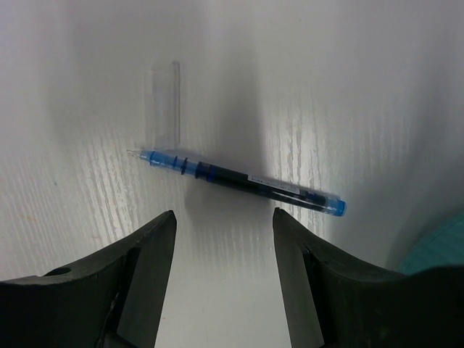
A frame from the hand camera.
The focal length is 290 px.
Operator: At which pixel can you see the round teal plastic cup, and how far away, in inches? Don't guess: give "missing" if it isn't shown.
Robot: (444, 246), 6 inches
